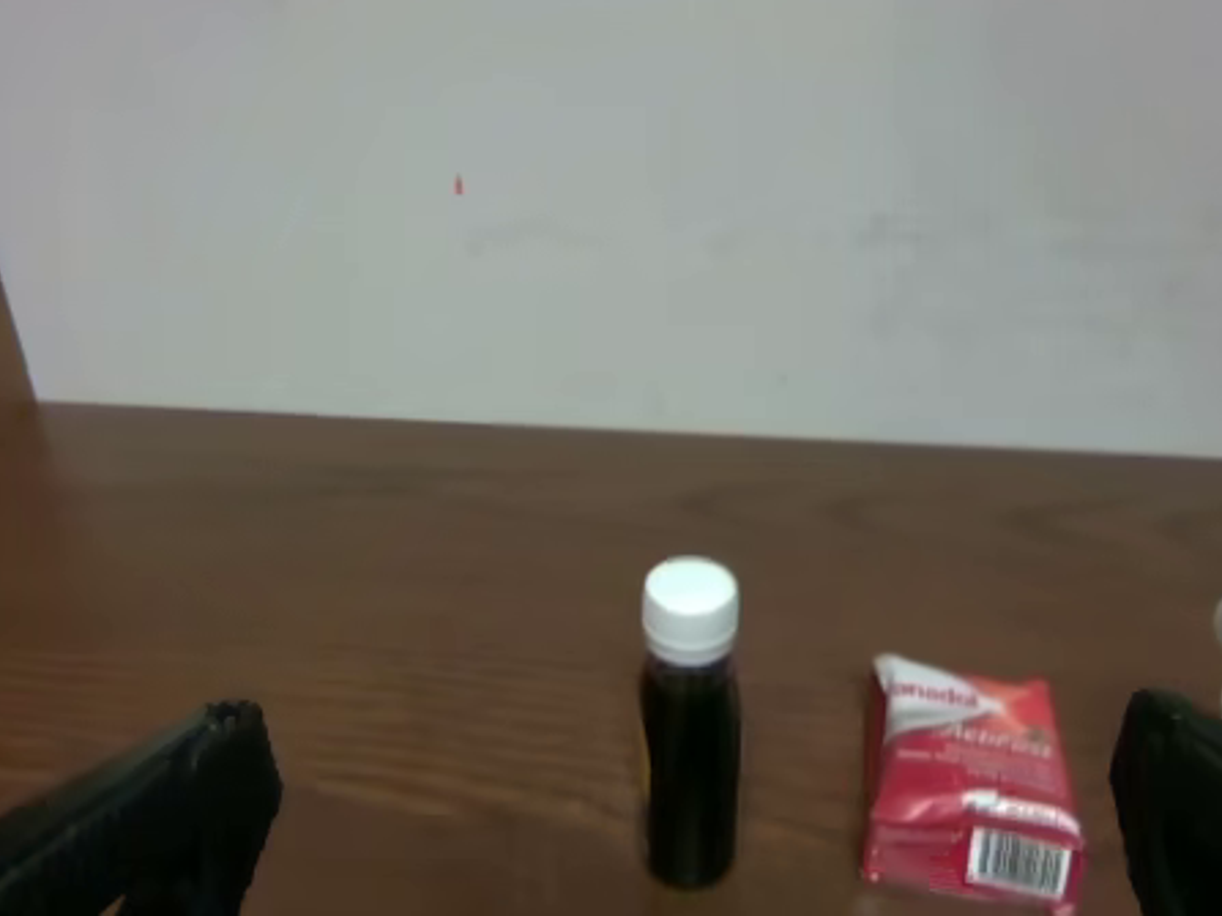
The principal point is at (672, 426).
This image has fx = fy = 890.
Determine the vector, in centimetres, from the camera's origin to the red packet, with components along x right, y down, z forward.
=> (10.1, 13.3, 29.4)
